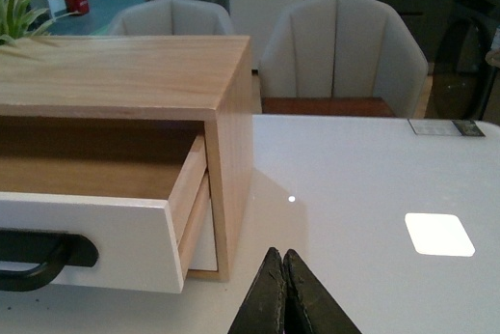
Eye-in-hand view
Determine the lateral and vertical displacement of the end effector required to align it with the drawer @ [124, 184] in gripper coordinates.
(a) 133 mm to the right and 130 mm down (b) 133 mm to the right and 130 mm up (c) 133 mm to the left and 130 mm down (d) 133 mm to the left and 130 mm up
c

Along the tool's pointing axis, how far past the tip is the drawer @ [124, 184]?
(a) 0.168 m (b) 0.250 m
b

